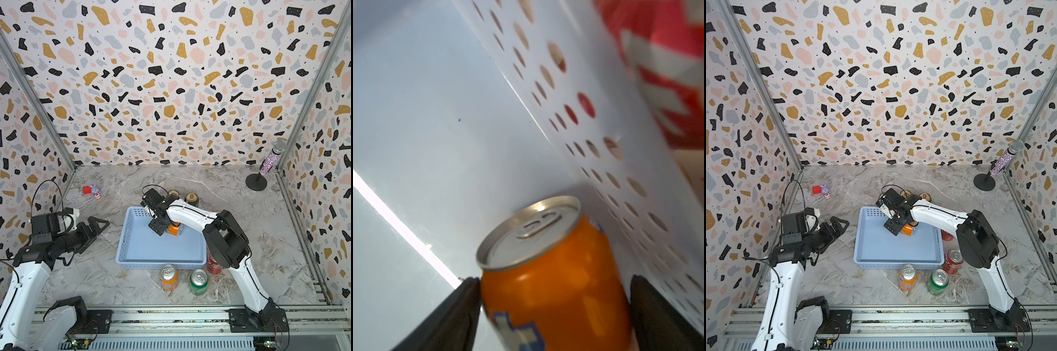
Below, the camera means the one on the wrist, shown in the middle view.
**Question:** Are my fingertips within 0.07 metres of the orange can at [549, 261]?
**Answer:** Yes

